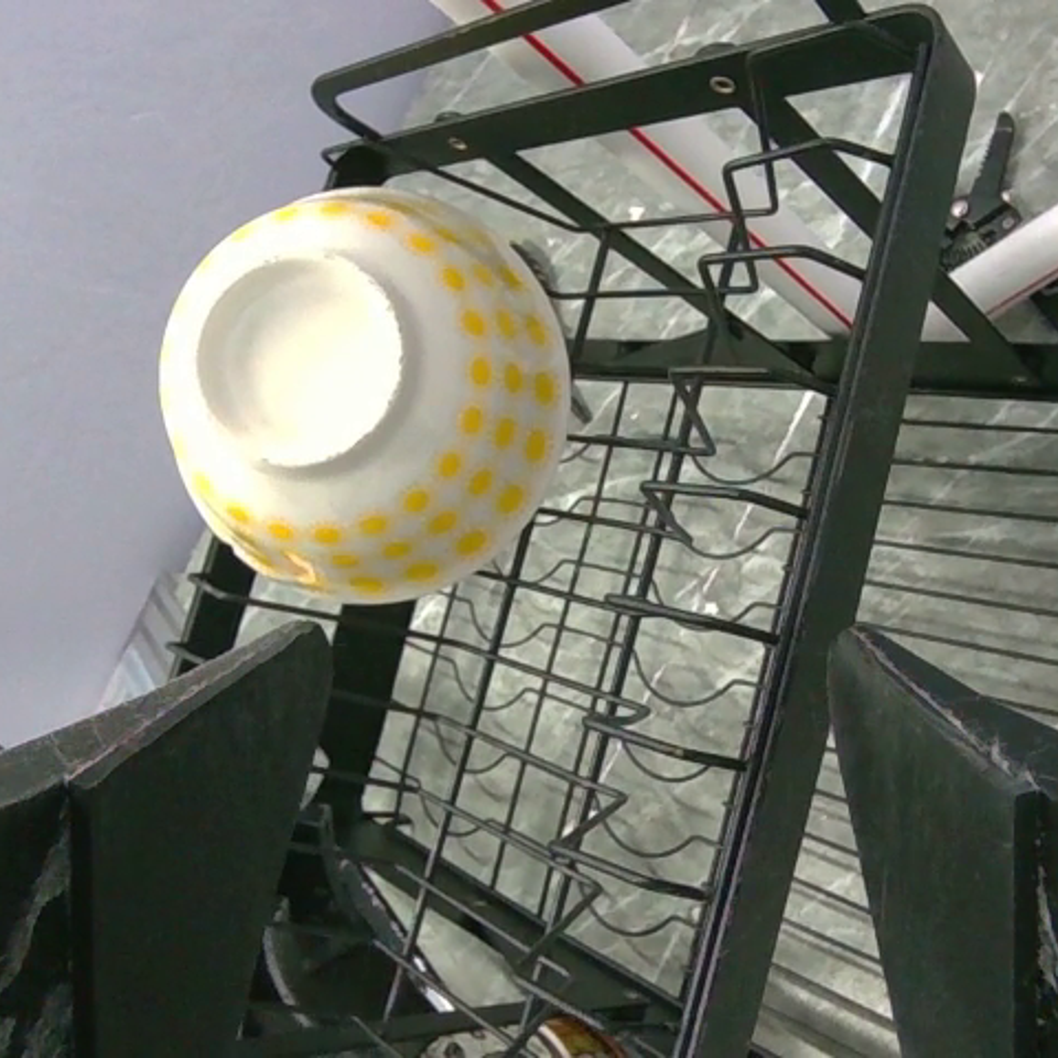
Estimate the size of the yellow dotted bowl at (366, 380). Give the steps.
Real size ~ 10.7 cm
Edge pixels: (303, 202), (432, 589)
Apparent size = sqrt((432 - 303)**2 + (589 - 202)**2) = 408 px
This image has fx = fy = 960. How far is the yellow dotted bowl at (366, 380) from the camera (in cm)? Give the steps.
Depth = focal length * real size / apparent size = 960 * 10.7 / 408 = 25.2 cm
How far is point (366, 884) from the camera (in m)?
0.50
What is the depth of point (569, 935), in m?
0.45
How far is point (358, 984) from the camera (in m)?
0.43
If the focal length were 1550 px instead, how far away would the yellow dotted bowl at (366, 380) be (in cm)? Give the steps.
Depth = focal length * real size / apparent size = 1550 * 10.7 / 408 = 40.6 cm
